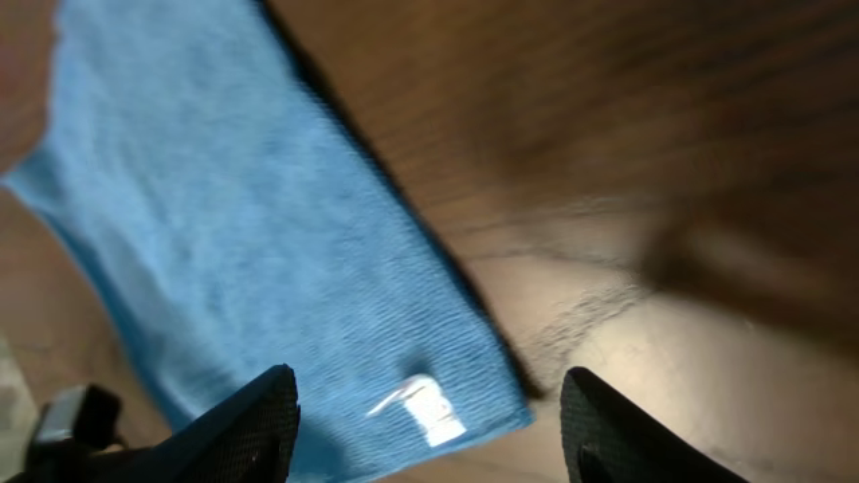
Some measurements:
The small white tag near (422, 397) is located 73 mm from the end effector's fingertips.
The fingertips would draw even with the cloth near (258, 255) after a forward move of 111 mm.
I need to move sideways to line up with the cloth near (258, 255), and the move is 80 mm left.
